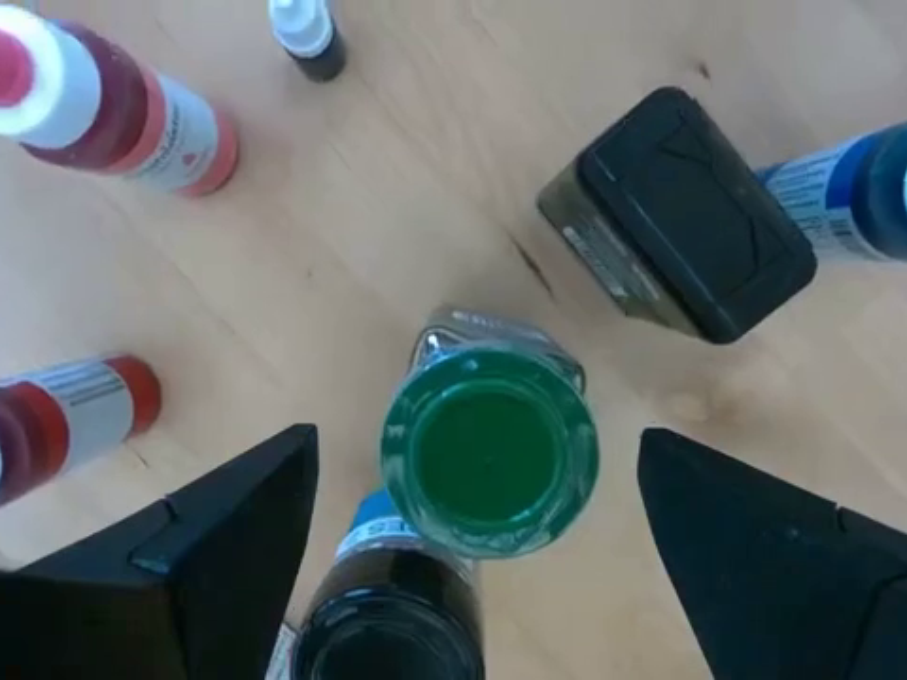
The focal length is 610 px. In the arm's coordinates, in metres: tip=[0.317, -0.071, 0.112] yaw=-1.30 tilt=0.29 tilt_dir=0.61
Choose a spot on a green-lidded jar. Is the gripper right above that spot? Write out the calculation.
Green-lidded jar: pixel (492, 437)
Going straight down, the gripper lands at: (476, 435)
Error right in the image ≈ 0.003 m
Error up in the image ≈ -0.001 m
Image right, in the arm's axes = (cos(yaw), sin(yaw)) = (cos(-1.30), sin(-1.30)) = (0.267, -0.964)
Image up, in the arm's axes = (-sin(yaw), cos(yaw)) = (0.964, 0.267)
Move = error right × image right + error up × image up = 0.003 × (0.267, -0.964) + (-0.001) × (0.964, 0.267) = (0.000, -0.003) m
Target = tip + move = (0.317, -0.071) + (0.000, -0.003) = (0.317, -0.074) m
Distance to move = √(0.000² + (-0.003)²) = 0.003 m
Lined up (within 0.02 m)? 0.003 < 0.02, so yes
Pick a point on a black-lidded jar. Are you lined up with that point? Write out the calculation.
Black-lidded jar: pixel (390, 629)
Going straight down, the gripper lands at: (476, 435)
Error right in the image ≈ -0.019 m
Error up in the image ≈ -0.045 m
Image right, in the arm's axes = (cos(yaw), sin(yaw)) = (cos(-1.30), sin(-1.30)) = (0.267, -0.964)
Image up, in the arm's axes = (-sin(yaw), cos(yaw)) = (0.964, 0.267)
Move = error right × image right + error up × image up = -0.019 × (0.267, -0.964) + (-0.045) × (0.964, 0.267) = (-0.048, 0.006) m
Target = tip + move = (0.317, -0.071) + (-0.048, 0.006) = (0.269, -0.065) m
Distance to move = √((-0.048)² + 0.006²) = 0.048 m
Lined up (within 0.02 m)? 0.048 ≥ 0.02, so no
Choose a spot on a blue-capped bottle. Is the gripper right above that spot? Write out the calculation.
Blue-capped bottle: pixel (902, 197)
Going straight down, the gripper lands at: (476, 435)
Error right in the image ≈ 0.096 m
Error up in the image ≈ 0.049 m
Image right, in the arm's axes = (cos(yaw), sin(yaw)) = (cos(-1.30), sin(-1.30)) = (0.267, -0.964)
Image up, in the arm's axes = (-sin(yaw), cos(yaw)) = (0.964, 0.267)
Move = error right × image right + error up × image up = 0.096 × (0.267, -0.964) + 0.049 × (0.964, 0.267) = (0.073, -0.079) m
Target = tip + move = (0.317, -0.071) + (0.073, -0.079) = (0.390, -0.150) m
Distance to move = √(0.073² + (-0.079)²) = 0.108 m
Lined up (within 0.02 m)? 0.108 ≥ 0.02, so no
